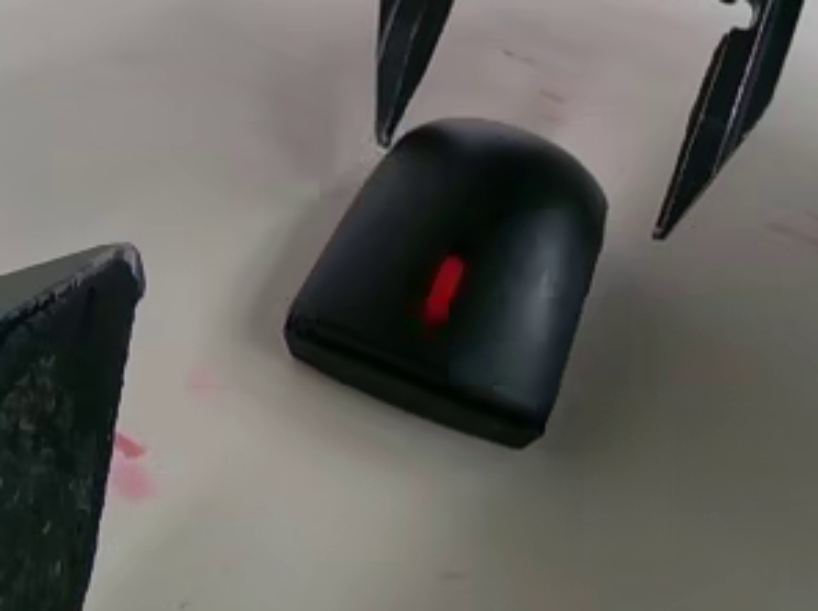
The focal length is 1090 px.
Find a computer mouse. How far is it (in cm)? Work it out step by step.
Location: (444, 295)
Opposite edges: (345, 219), (580, 319)
Apparent span = sqrt((580 - 345)**2 + (319 - 219)**2) = 255 px
Actual span ~ 5.8 cm
Distance from the camera = focal length * actual span / apparent span = 1090 * 5.8 / 255 = 24.8 cm
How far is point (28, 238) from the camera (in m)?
0.25
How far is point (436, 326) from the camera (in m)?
0.22
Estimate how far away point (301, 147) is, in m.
0.31
